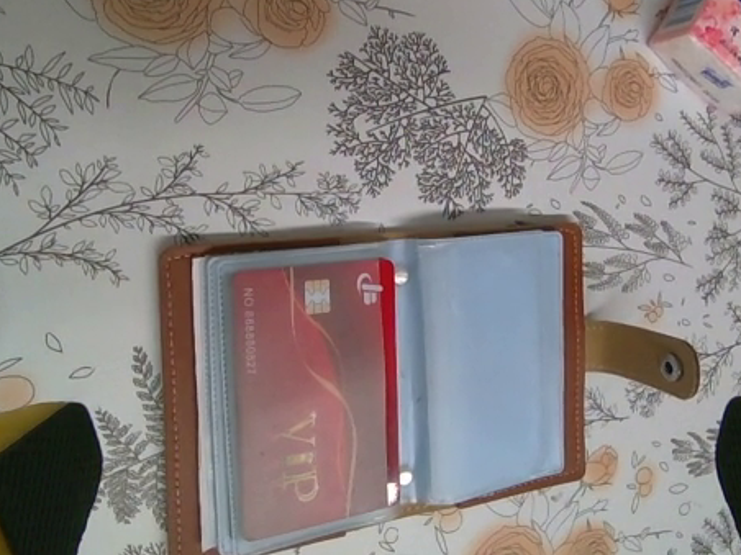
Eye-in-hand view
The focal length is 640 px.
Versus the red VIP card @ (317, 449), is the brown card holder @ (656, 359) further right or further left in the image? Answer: Right
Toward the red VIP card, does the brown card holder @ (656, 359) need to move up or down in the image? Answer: Down
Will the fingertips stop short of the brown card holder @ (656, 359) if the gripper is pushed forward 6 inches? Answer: No
